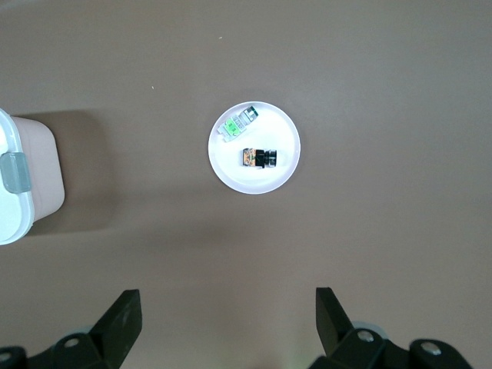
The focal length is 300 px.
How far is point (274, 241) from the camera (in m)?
0.641
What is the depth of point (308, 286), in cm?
65.4
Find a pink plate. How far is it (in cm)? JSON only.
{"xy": [262, 181], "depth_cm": 62.0}
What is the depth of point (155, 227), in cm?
64.3
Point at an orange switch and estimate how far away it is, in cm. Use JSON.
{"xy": [260, 159], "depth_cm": 60.0}
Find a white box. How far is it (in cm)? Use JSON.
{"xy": [17, 207], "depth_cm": 48.4}
